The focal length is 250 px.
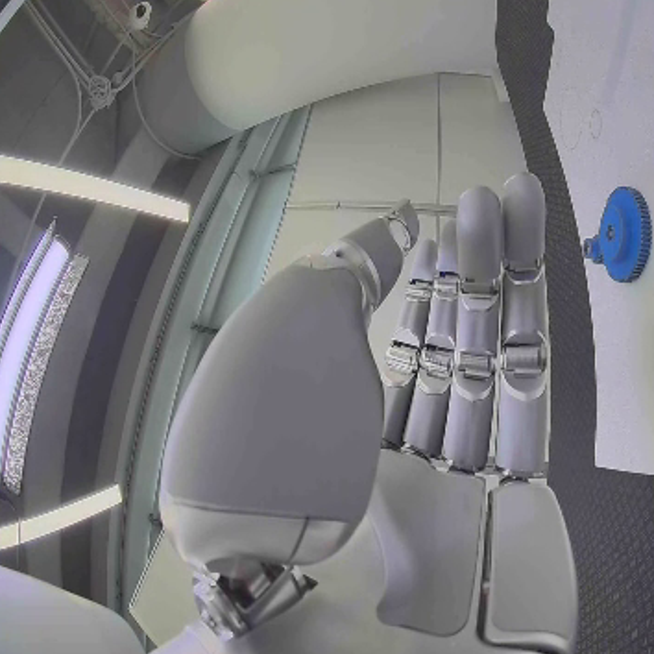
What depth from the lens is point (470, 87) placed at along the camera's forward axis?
1074 millimetres

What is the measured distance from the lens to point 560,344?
249 mm

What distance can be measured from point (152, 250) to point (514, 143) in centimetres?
220.4

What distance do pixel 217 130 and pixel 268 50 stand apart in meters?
0.68

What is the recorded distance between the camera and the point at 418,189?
1.07m

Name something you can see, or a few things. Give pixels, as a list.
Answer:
- gear (623, 237)

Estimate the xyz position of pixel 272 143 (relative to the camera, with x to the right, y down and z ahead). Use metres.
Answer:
(-0.540, -1.367, 2.083)

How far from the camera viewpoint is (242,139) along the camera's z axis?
6.202 feet

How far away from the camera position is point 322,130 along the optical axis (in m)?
1.47

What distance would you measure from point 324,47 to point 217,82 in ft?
2.29

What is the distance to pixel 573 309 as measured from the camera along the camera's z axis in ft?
0.69

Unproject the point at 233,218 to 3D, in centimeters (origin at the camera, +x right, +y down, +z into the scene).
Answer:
(-76.5, -68.5, 188.6)

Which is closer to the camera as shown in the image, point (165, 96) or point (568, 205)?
point (568, 205)

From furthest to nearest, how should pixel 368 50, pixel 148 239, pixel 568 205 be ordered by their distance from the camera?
pixel 148 239, pixel 368 50, pixel 568 205

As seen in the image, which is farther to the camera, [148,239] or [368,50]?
[148,239]

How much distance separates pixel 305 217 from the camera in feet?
4.29

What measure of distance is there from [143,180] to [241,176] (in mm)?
802

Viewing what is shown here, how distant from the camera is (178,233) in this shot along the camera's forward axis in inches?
56.95
